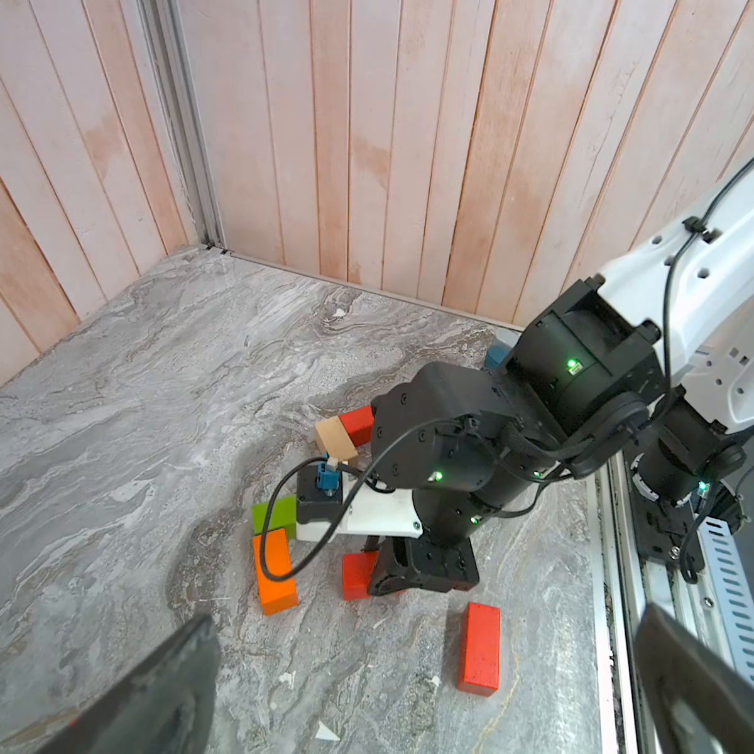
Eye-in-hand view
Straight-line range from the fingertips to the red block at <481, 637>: 0.305 m.
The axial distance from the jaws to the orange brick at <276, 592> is 0.182 m.
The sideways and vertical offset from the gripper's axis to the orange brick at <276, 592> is 0.127 m to the left and 0.219 m down.
